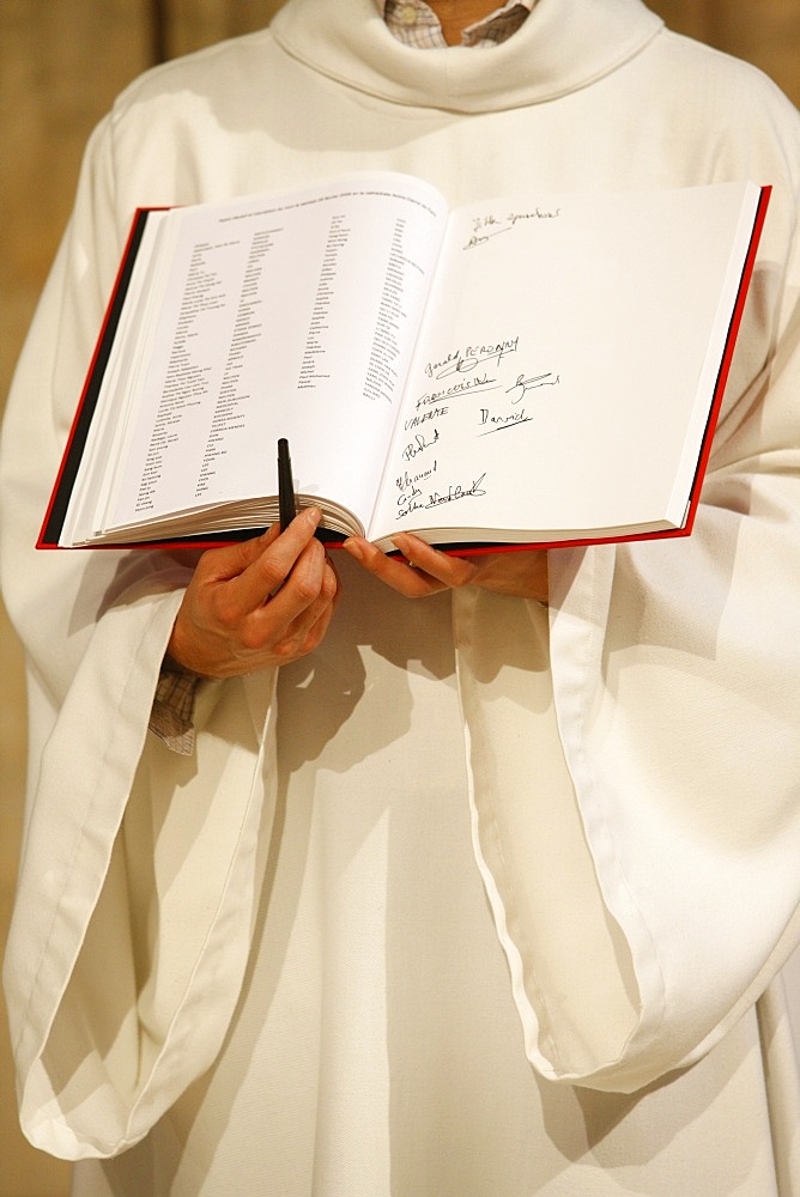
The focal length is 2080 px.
Tell me the distance between the camera and the black pen. Write numbers in words.
Answer: Four feet
What depth would a depth sensor at the camera report for pixel (x=23, y=1018)? Write numbers in words.
Answer: Five feet
Report the depth value at the open book. Write numbers in words.
Answer: Four feet
What distance separates the book page at (x=565, y=364) from the camera? Write numbers in words.
Answer: Four feet
Estimate the camera's range to pixel (x=532, y=812). Write numbers in words.
Answer: Five feet
How far away from the viewer does pixel (x=582, y=433) sit? Write numbers in words.
Answer: Four feet
How far from pixel (x=532, y=812) is the open book at (x=411, y=364)? Write numbers in words.
Answer: One foot
